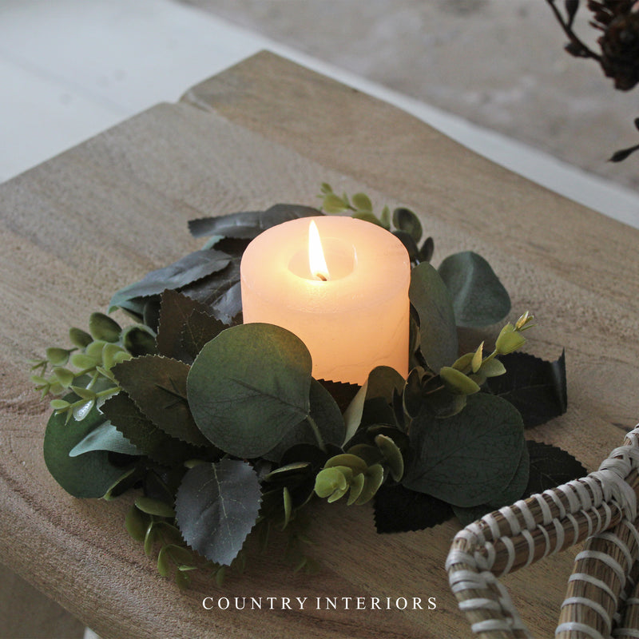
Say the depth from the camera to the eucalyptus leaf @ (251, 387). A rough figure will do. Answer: Depth: 53 cm.
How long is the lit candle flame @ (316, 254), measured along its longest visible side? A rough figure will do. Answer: I make the lit candle flame @ (316, 254) about 3 cm.
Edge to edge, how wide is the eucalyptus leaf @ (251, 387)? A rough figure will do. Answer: It measures about 5 cm.
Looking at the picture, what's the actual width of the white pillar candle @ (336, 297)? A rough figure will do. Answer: Somewhere near 8 cm.
